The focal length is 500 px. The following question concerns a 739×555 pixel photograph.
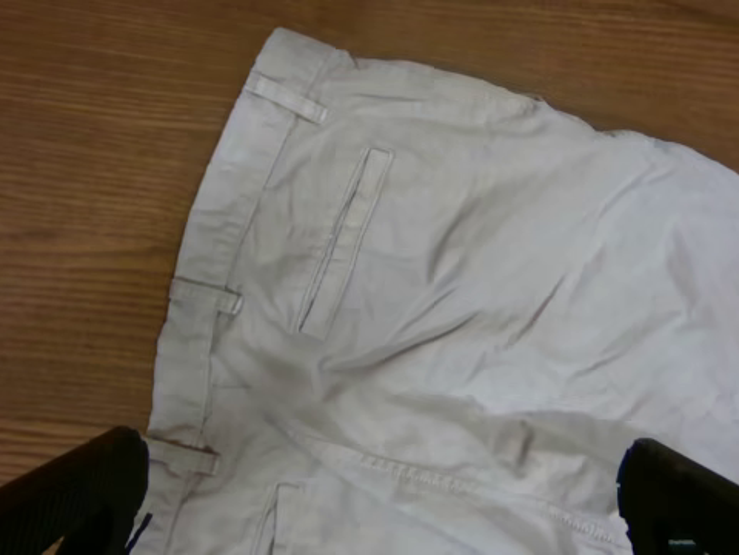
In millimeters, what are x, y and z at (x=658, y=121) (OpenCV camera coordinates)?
(233, -126, 394)

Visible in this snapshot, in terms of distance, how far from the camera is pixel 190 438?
1.069 ft

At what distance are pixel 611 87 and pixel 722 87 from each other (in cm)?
10.2

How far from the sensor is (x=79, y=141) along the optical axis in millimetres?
337

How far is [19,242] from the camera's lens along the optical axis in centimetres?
32.9

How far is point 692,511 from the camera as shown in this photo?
7.3 cm

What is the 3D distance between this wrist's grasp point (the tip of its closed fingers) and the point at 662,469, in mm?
48

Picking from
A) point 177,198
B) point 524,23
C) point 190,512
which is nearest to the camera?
point 190,512

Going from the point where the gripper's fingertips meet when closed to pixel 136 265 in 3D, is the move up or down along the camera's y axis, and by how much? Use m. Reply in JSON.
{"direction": "up", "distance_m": 0.042}

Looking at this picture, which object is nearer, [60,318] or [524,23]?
[60,318]

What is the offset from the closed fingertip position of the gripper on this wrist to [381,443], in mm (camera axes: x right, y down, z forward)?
(5, 74, 230)

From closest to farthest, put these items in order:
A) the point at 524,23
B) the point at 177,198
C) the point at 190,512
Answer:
1. the point at 190,512
2. the point at 177,198
3. the point at 524,23

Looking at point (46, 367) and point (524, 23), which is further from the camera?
point (524, 23)

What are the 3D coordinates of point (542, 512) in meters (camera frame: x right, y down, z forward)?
(0.116, 0.157, 0.327)

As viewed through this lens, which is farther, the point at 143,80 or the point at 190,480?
the point at 143,80

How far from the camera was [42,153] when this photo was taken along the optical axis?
0.33 metres

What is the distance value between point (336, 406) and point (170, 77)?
0.25 meters

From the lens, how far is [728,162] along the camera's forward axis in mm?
400

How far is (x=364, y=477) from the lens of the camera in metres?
0.32

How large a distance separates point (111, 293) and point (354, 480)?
0.659ft

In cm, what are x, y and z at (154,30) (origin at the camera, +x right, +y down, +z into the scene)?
(-14.8, -17.0, 34.8)

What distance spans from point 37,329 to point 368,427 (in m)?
0.22

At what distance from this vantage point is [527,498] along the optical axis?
328mm

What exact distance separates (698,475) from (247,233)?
0.999 feet

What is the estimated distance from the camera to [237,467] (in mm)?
325

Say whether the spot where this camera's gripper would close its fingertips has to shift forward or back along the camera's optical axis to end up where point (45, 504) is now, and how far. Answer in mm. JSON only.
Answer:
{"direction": "back", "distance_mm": 26}

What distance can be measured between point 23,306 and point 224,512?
0.606ft
